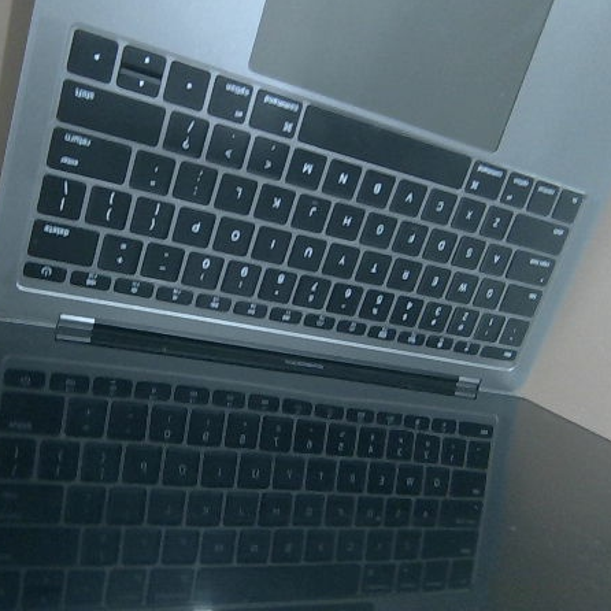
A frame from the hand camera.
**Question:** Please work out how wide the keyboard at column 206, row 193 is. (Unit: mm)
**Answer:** 104 mm

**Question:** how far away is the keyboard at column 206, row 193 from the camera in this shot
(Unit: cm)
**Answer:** 27.6 cm

